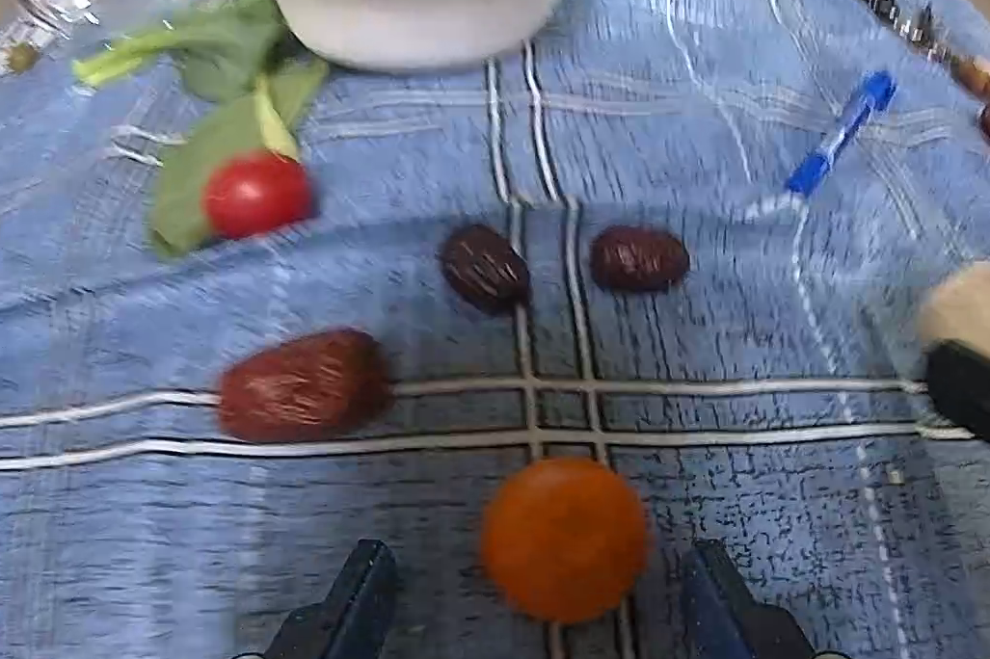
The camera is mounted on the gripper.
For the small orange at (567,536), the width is 0.033 m.
